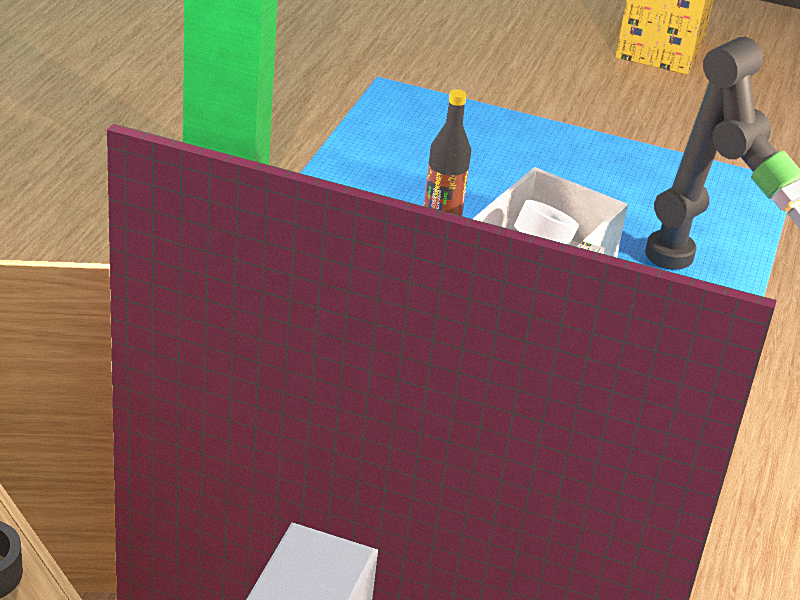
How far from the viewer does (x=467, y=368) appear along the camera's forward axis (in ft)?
7.331

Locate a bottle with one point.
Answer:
(449, 161)

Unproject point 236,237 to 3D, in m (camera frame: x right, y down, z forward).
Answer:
(-0.236, -0.090, 2.244)

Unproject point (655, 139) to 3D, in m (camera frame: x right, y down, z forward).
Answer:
(0.764, -0.480, 4.661)

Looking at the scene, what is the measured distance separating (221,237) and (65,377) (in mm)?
591

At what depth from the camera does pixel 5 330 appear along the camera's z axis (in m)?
2.627

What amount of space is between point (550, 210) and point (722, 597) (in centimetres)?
90.7

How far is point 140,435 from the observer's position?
8.317ft

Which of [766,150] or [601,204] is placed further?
[601,204]

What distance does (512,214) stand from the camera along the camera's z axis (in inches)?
116.18

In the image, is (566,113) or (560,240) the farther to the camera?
(566,113)

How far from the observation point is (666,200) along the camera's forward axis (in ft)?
9.496

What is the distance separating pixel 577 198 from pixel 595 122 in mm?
1814

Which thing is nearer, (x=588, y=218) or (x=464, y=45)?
(x=588, y=218)

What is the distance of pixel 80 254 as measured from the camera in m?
3.916

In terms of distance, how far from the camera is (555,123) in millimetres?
3373

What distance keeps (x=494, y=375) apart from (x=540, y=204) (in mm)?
709

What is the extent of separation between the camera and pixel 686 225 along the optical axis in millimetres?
2922
